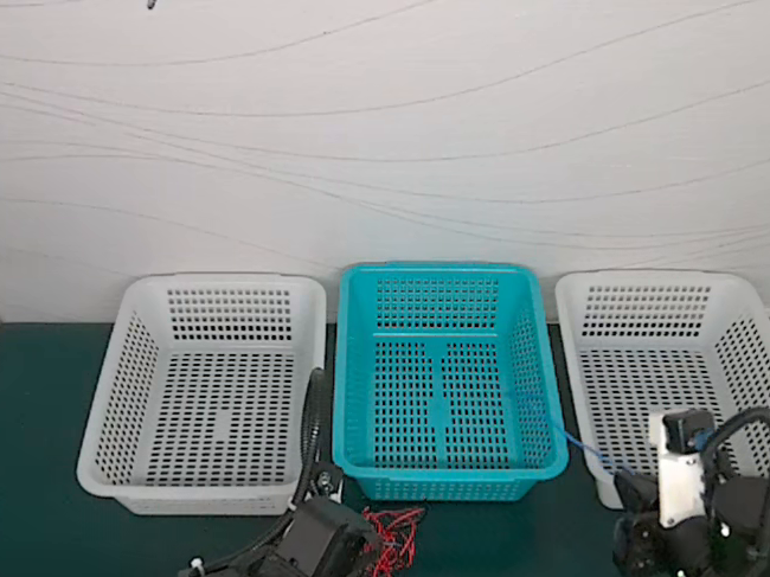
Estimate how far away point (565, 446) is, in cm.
98.6
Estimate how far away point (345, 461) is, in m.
0.97
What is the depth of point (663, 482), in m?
0.70
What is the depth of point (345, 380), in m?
1.05
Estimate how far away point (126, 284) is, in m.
1.14
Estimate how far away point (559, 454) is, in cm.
97.5
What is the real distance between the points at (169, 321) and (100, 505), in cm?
29.0
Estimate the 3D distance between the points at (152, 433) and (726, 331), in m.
0.78
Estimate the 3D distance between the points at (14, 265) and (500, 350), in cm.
68.2
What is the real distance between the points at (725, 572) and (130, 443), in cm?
72.0
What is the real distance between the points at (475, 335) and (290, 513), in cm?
59.0
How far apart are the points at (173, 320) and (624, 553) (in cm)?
71.9
